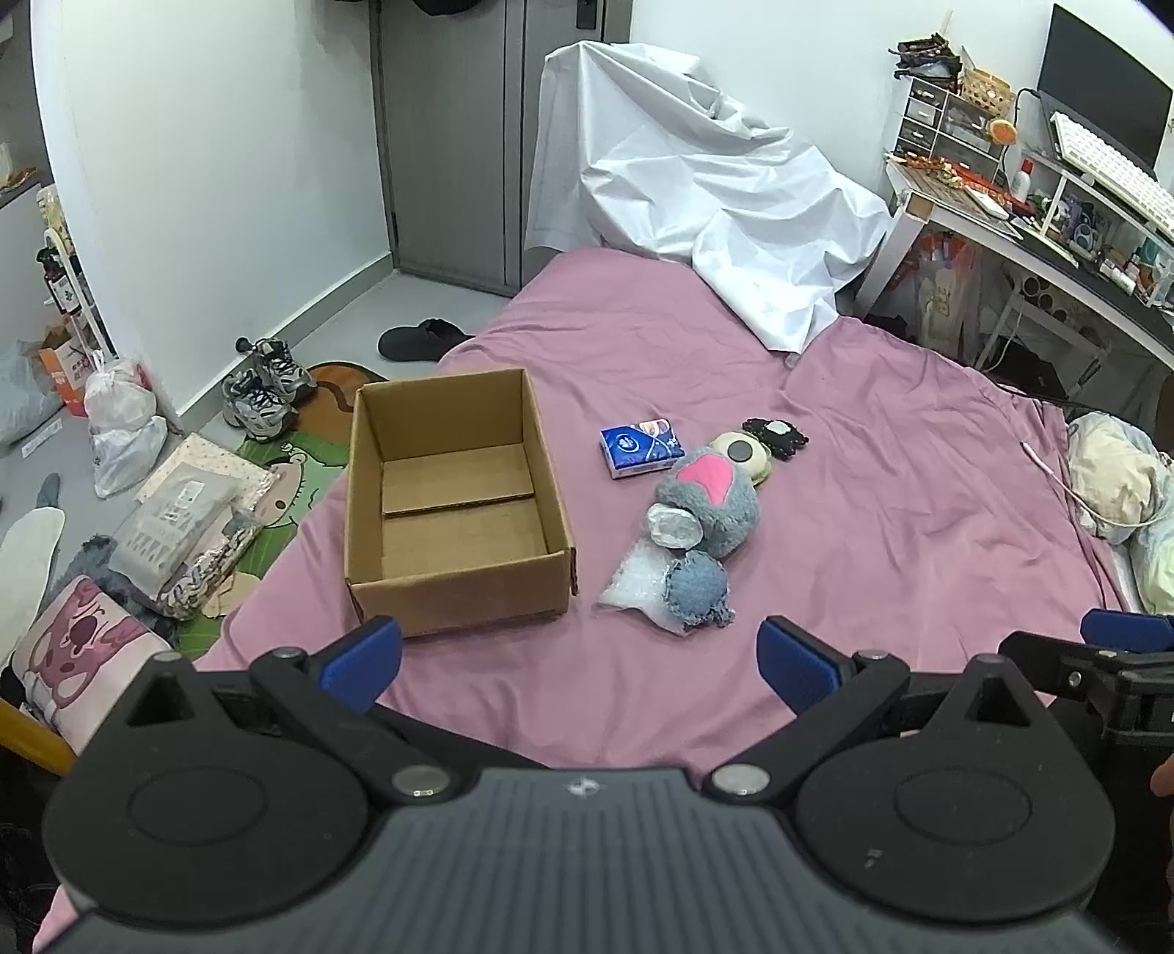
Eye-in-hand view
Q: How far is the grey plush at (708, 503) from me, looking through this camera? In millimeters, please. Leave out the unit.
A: 411
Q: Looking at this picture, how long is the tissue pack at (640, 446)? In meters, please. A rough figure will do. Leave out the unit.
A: 0.07
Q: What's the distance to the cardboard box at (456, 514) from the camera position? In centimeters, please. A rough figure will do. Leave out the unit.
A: 47
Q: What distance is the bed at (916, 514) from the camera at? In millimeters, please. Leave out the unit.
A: 476
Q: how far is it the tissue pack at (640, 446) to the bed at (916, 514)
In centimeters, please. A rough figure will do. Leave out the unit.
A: 29
